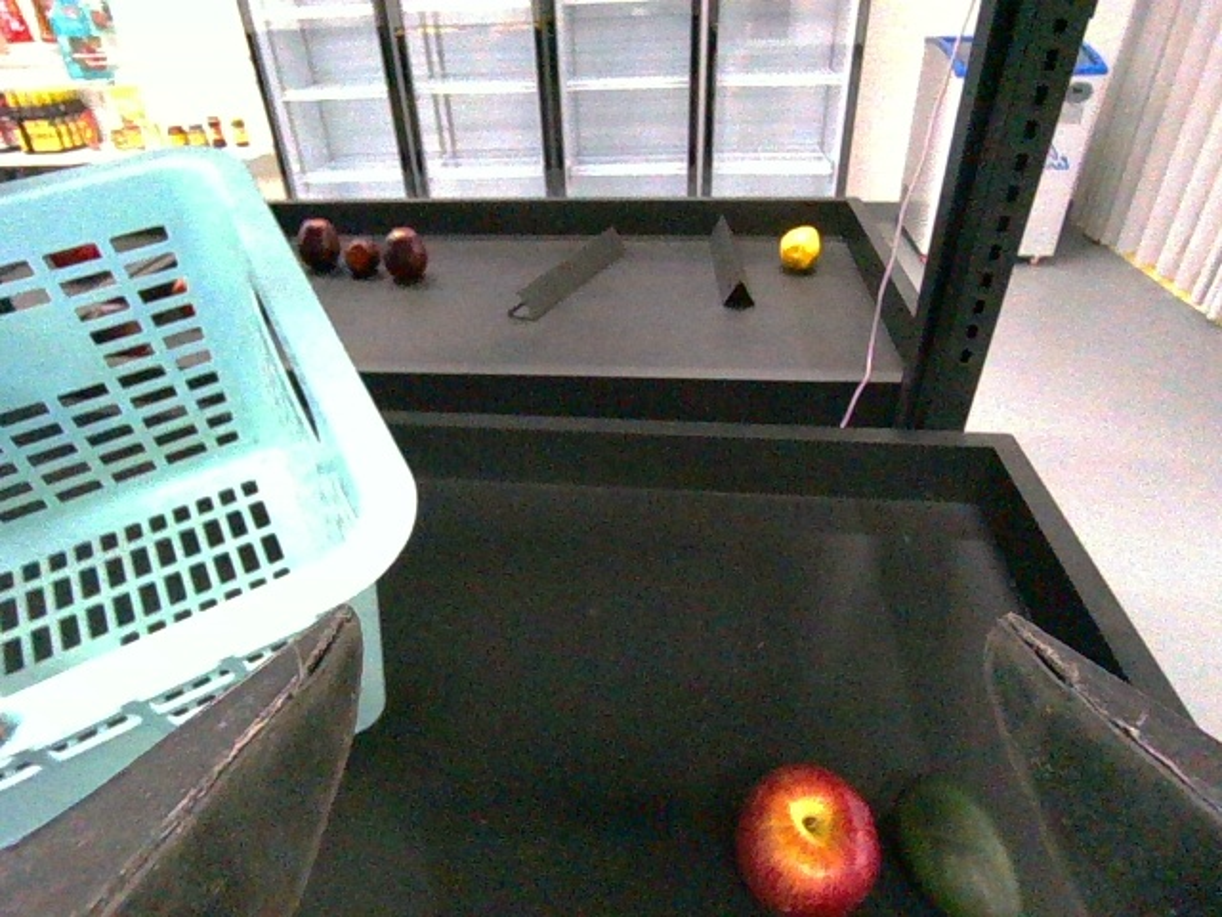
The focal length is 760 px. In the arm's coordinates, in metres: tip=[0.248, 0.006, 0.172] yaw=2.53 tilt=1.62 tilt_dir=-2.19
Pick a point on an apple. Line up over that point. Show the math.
Apple: at (806, 841)
Spot straight below the gripper: below the picture
Error right in the picture ≈ 0.091 m
Error up in the picture ≈ 0.201 m
Picture right, in the arm's axes = (cos(yaw), sin(yaw)) = (cos(2.53), sin(2.53)) = (-0.819, 0.574)
Picture up, in the arm's axes = (-sin(yaw), cos(yaw)) = (-0.574, -0.819)
Move = error right * picture right + error up * picture up = 0.091 * (-0.819, 0.574) + 0.201 * (-0.574, -0.819) = (-0.190, -0.112) m
Goal = tip + move = (0.248, 0.006) + (-0.190, -0.112) = (0.058, -0.106) m
Distance to move = sqrt((-0.190)^2 + (-0.112)^2) = 0.221 m
Lined up already (within 0.02 m)? 0.221 >= 0.02, so no
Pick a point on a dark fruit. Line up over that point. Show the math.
Dark fruit: at (955, 856)
Spot straight below the gripper: below the picture
Error right in the picture ≈ 0.177 m
Error up in the picture ≈ 0.201 m
Picture right, in the arm's axes = (cos(yaw), sin(yaw)) = (cos(2.53), sin(2.53)) = (-0.819, 0.574)
Picture up, in the arm's axes = (-sin(yaw), cos(yaw)) = (-0.574, -0.819)
Move = error right * picture right + error up * picture up = 0.177 * (-0.819, 0.574) + 0.201 * (-0.574, -0.819) = (-0.260, -0.063) m
Goal = tip + move = (0.248, 0.006) + (-0.260, -0.063) = (-0.012, -0.057) m
Distance to move = sqrt((-0.260)^2 + (-0.063)^2) = 0.268 m
Lined up already (within 0.02 m)? 0.268 >= 0.02, so no
